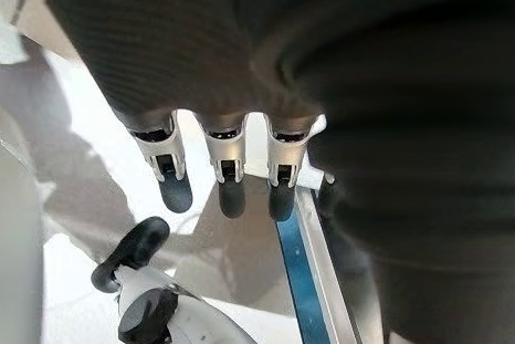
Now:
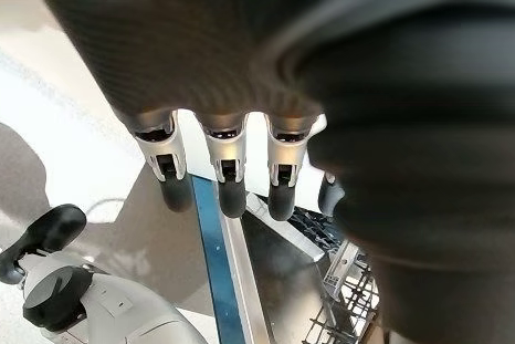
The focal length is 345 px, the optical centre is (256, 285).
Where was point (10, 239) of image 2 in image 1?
[106, 252]
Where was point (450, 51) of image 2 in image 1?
on the gripper
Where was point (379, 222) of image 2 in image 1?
on the gripper
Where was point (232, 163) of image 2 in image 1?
on the gripper
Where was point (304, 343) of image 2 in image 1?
out of view
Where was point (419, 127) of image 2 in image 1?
on the gripper
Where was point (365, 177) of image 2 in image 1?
on the gripper
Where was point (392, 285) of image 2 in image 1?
on the gripper
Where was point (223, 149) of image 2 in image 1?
on the gripper
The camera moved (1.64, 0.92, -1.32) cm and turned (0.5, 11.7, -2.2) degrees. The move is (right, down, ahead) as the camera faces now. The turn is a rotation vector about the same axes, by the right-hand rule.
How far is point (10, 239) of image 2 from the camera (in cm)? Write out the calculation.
In image 1: (106, 252)
Lens distortion: small
Corrected for the turn = (106, 252) rotated by (-0.5, -11.7, 2.2) degrees = (14, 243)
Parallax in x = 14 - 10 = 4 px, too small to triangulate
Depth ~ 63.5 cm
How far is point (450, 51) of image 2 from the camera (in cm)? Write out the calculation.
In image 1: it moves with the camera, so can't triangulate
Depth ~ 4.6 cm
